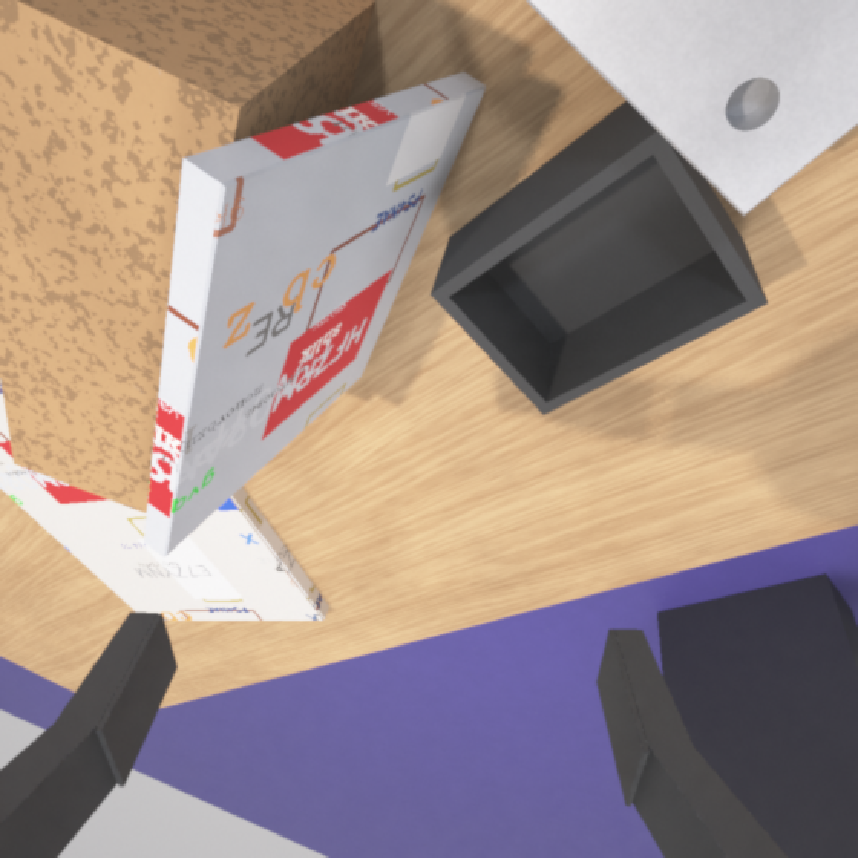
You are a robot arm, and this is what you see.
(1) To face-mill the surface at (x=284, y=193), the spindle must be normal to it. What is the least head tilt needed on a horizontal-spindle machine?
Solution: 17°
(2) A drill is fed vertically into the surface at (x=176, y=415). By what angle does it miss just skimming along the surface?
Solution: 74°
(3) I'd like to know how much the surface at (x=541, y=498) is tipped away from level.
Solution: 0°
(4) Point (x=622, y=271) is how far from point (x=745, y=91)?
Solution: 3 inches
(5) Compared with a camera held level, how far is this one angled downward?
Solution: 45°
